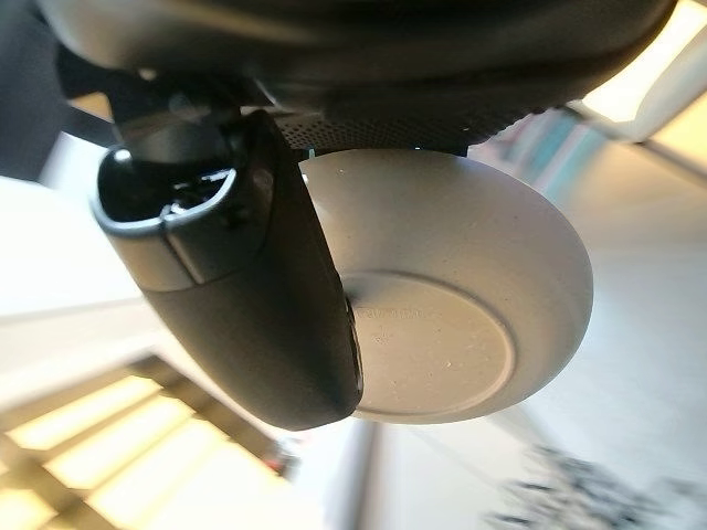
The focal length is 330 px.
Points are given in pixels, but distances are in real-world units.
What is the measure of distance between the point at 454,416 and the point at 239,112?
15.0 centimetres

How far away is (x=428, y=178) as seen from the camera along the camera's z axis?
0.338 ft

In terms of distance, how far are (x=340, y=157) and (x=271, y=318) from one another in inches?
2.36

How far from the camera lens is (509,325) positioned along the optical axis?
0.114 meters

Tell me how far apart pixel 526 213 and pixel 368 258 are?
0.173 feet

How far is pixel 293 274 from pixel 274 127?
0.027 m

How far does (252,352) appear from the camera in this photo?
0.238 ft

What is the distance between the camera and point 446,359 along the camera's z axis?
12.9cm

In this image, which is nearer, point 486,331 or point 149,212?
point 149,212

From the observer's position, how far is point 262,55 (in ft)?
0.163

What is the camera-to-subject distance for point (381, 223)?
0.105 metres

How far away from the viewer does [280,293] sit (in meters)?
0.065

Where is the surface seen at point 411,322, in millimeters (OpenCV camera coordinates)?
(21, 17, 118)

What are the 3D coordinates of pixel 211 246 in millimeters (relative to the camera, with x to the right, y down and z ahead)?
(-24, -5, 56)

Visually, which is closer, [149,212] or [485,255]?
[149,212]

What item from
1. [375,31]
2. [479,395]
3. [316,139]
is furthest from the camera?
[479,395]

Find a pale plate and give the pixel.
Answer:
[452, 298]

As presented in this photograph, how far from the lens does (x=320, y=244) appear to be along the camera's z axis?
0.073 meters
